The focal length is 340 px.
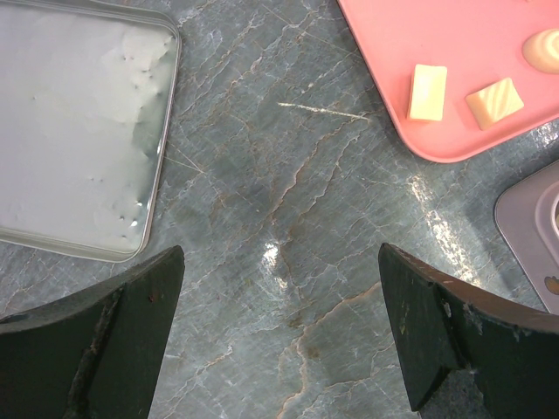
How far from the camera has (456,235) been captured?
0.800 ft

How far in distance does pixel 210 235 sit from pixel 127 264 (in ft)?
0.227

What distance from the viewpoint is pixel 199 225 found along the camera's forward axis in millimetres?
257

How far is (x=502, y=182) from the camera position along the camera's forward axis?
0.241 meters

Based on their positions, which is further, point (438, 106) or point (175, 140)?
point (175, 140)

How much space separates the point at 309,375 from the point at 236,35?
0.258 meters

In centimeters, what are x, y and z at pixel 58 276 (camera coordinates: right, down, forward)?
(-17.7, 5.1, 26.6)

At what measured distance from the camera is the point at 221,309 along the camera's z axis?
257mm

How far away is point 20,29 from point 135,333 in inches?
11.27

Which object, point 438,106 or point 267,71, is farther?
point 267,71

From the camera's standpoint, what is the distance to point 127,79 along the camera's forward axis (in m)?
0.255

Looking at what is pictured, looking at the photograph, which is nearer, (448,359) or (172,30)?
(448,359)

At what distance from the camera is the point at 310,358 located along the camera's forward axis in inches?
9.97

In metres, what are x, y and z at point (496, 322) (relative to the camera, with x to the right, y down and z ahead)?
(0.043, 0.022, 0.068)

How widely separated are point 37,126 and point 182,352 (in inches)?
8.14

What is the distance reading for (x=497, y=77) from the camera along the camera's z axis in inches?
9.31

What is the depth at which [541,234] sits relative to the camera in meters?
0.197

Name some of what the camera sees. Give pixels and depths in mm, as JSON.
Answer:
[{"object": "flat tin lid", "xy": [70, 131], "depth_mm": 259}]
